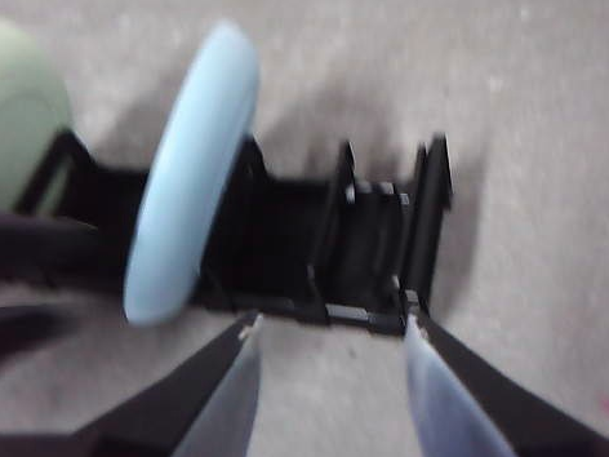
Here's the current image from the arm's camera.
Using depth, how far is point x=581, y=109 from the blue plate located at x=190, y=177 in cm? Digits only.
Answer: 32
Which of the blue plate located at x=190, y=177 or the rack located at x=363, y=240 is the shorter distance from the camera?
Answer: blue plate
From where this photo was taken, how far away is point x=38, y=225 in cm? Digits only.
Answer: 34
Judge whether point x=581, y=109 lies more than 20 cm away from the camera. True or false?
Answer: true
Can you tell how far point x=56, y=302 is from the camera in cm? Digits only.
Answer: 49
